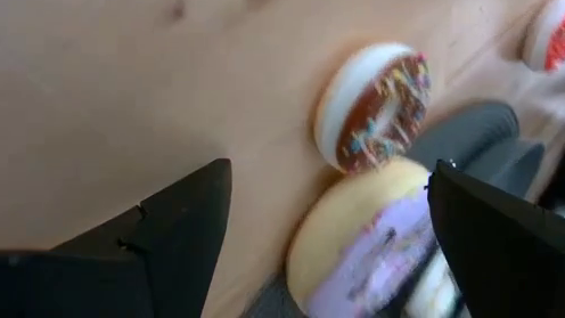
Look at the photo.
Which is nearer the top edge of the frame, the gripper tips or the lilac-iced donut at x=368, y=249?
the gripper tips
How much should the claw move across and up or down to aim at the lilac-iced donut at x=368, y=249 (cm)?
right 1.3 / down 3.4
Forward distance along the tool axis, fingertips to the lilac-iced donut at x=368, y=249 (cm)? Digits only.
1.1
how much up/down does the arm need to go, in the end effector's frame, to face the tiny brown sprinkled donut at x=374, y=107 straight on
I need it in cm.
up 1.9
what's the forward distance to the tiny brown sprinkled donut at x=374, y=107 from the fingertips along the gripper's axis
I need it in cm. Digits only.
1.2
